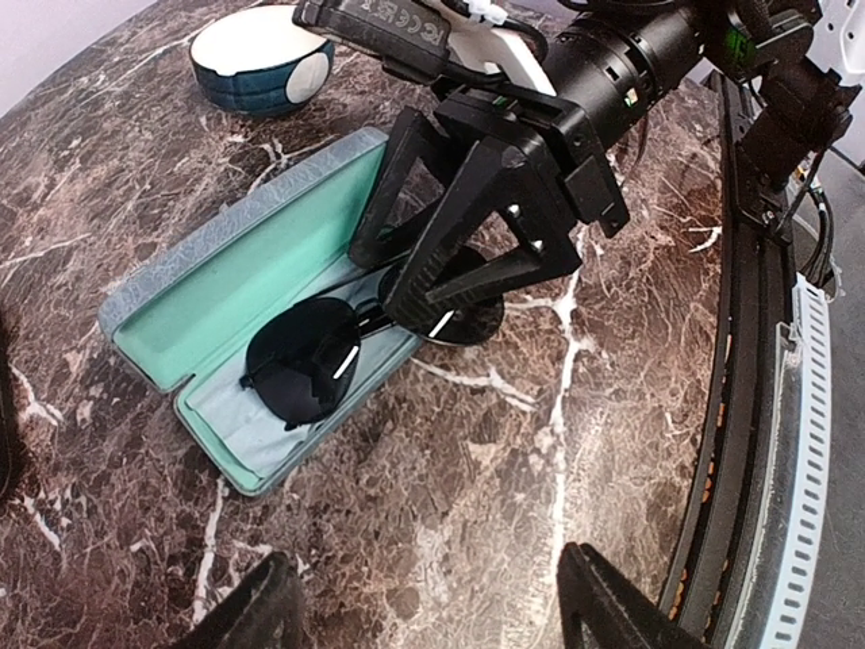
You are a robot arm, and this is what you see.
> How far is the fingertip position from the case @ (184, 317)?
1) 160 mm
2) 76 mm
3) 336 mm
1
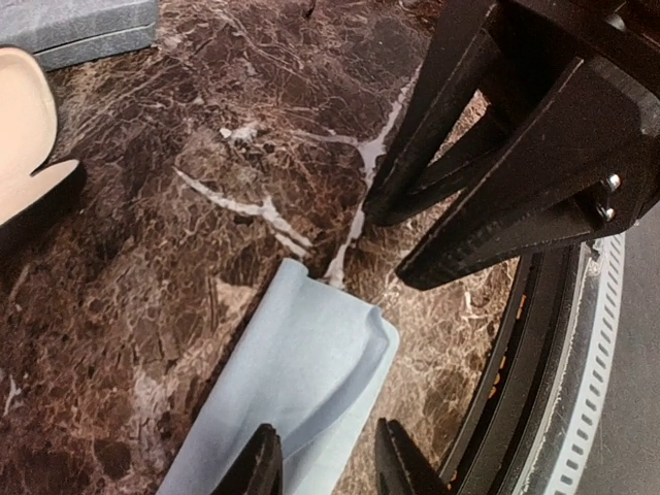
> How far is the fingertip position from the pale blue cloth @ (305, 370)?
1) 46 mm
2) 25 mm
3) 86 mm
1
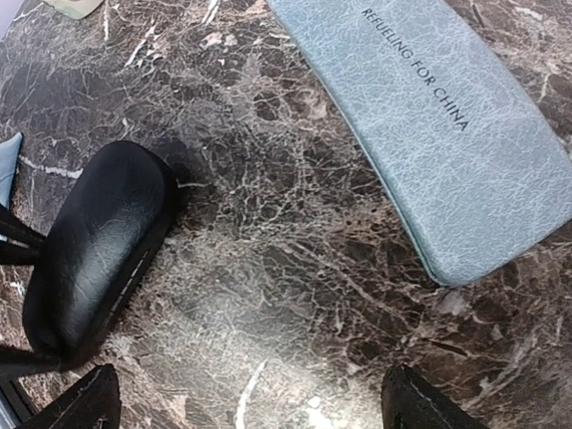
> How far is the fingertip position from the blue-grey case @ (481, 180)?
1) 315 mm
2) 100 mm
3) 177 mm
2
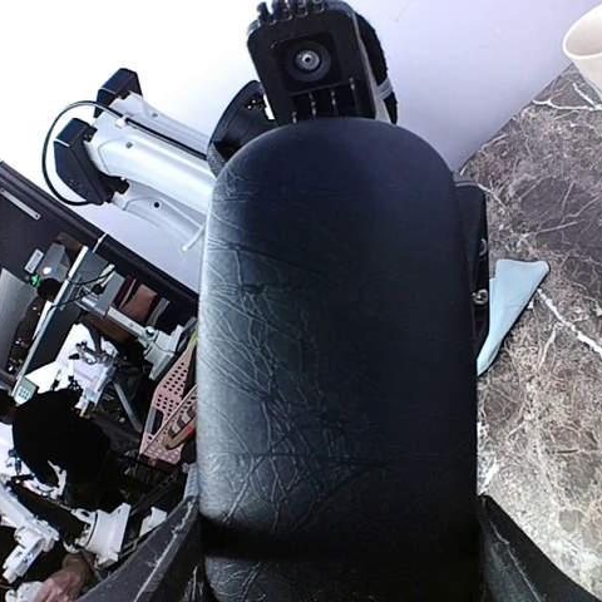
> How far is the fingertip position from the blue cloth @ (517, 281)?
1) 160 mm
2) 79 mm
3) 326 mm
3
